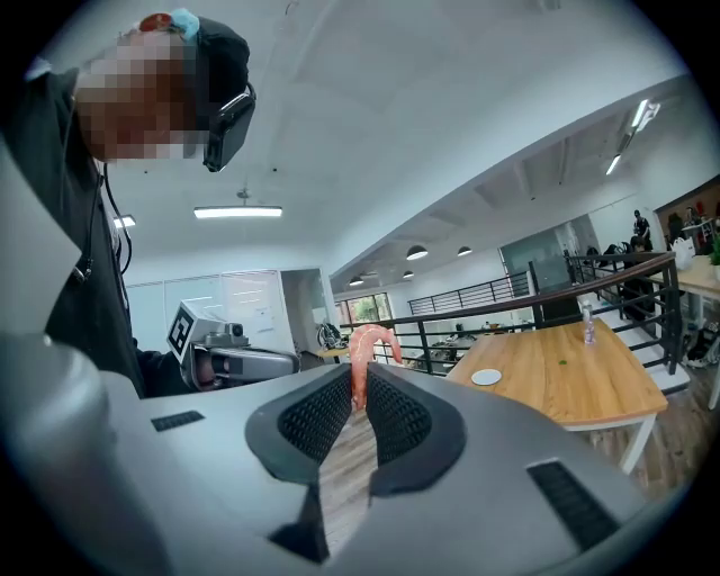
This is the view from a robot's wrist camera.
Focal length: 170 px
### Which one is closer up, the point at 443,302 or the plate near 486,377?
The plate near 486,377.

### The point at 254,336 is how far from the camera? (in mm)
2463 millimeters.

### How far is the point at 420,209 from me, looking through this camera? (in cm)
160.8 centimeters.

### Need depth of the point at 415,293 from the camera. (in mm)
7932 millimeters.

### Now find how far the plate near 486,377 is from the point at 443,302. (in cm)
671.4 centimeters.

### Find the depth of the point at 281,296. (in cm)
285.0 centimeters.

